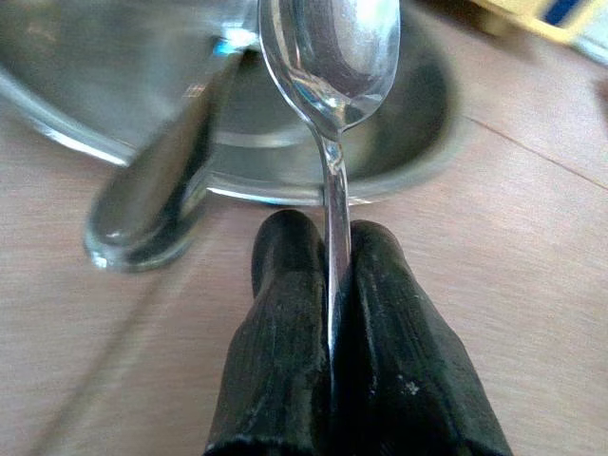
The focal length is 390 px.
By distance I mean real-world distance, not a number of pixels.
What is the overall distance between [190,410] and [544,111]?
0.817 ft

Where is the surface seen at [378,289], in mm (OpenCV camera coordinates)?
(13, 11, 68)

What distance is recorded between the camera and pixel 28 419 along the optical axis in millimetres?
76

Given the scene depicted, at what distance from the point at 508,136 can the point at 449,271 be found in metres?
0.105

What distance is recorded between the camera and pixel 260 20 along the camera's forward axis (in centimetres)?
11.0

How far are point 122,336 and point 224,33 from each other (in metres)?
0.128

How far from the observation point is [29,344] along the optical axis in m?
0.084

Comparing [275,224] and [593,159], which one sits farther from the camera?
[593,159]

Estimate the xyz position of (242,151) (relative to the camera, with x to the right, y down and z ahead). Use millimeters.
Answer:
(-22, -27, 136)

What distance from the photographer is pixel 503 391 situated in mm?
112

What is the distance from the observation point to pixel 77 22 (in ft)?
0.459

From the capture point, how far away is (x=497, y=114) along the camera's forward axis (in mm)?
206

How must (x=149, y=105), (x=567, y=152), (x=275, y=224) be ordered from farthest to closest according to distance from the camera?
(x=567, y=152) → (x=149, y=105) → (x=275, y=224)

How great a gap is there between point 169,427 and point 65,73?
0.117 meters

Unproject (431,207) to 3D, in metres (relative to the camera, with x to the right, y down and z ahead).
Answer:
(0.048, -0.008, 0.147)

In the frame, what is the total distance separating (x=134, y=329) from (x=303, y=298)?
5.1 cm

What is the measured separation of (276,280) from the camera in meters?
0.071

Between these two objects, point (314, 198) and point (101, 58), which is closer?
point (314, 198)

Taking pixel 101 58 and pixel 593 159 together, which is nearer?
pixel 101 58

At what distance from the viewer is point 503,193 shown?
0.553 feet

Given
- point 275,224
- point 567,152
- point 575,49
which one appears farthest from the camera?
point 575,49

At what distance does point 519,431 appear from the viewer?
0.349ft

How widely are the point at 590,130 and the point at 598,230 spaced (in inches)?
3.68
